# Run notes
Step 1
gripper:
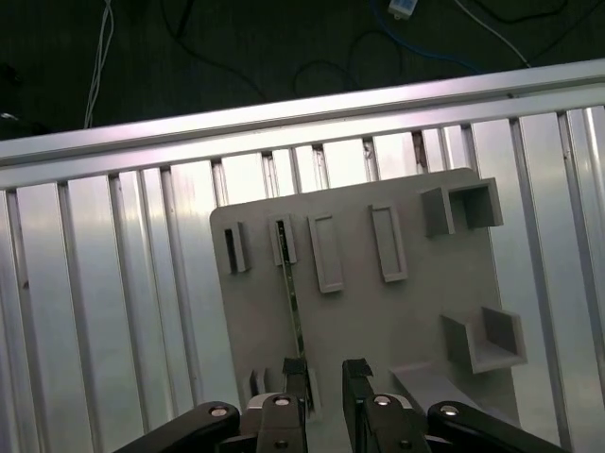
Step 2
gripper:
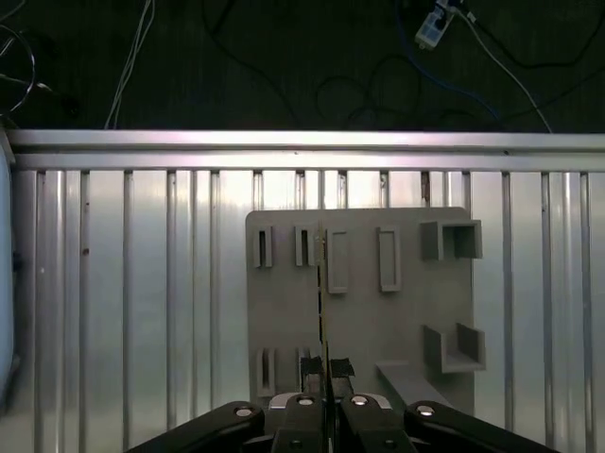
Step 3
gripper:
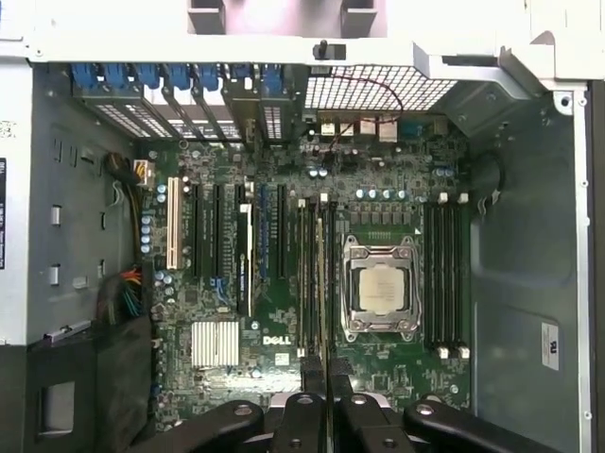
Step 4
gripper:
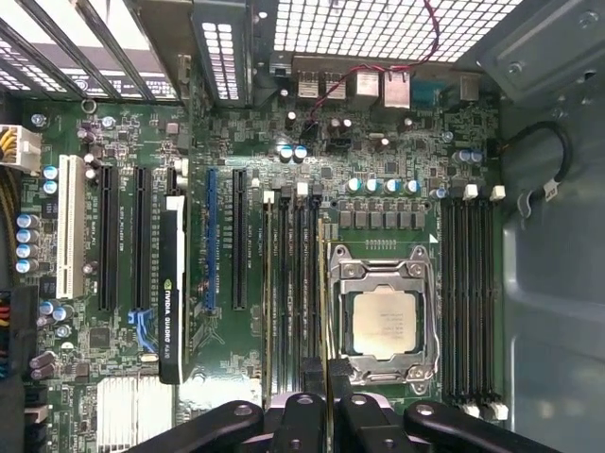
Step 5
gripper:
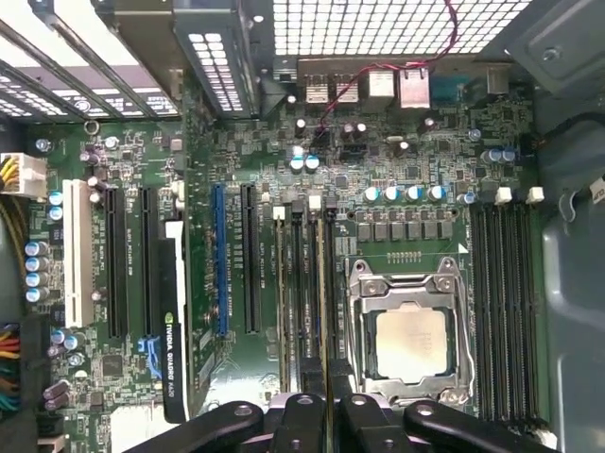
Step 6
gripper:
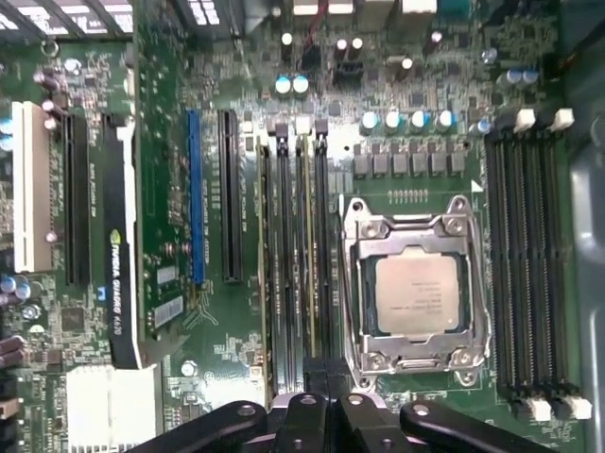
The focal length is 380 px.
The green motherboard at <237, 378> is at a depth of 199 millimetres.
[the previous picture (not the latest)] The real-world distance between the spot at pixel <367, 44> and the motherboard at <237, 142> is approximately 95 millimetres.
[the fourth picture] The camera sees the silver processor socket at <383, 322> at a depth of 249 millimetres.
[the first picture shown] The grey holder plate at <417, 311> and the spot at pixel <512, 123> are 171 millimetres apart.
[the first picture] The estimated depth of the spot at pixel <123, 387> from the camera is 283 millimetres.
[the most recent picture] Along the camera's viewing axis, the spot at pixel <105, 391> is 188 millimetres out.
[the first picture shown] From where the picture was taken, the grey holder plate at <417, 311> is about 283 millimetres away.
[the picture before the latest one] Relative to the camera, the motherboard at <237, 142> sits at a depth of 235 millimetres.
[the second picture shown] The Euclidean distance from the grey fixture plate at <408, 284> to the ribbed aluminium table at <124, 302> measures 262 millimetres.
